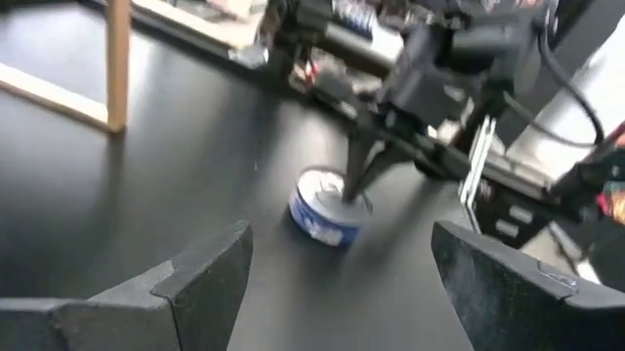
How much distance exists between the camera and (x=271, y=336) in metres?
0.225

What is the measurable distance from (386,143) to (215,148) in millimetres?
193

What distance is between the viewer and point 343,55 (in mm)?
818

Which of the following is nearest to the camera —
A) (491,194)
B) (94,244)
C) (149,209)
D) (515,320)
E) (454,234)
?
(515,320)

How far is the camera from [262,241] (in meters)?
0.289

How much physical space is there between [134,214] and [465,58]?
1.050ft

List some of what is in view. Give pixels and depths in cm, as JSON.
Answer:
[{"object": "blue tin", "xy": [328, 207], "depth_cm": 30.9}]

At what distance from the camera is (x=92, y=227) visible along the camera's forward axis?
0.238 meters

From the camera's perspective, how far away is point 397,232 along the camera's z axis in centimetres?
37.3

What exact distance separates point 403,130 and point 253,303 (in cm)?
20.9

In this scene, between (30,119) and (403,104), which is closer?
(403,104)

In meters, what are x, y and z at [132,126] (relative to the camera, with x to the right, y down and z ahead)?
(-0.200, -0.057, 0.344)

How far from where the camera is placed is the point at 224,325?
8.2 centimetres

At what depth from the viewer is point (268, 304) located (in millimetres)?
243

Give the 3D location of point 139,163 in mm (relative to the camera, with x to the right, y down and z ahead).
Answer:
(-171, -15, 306)

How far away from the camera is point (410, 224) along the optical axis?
0.396 metres

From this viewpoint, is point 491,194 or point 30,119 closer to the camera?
point 30,119
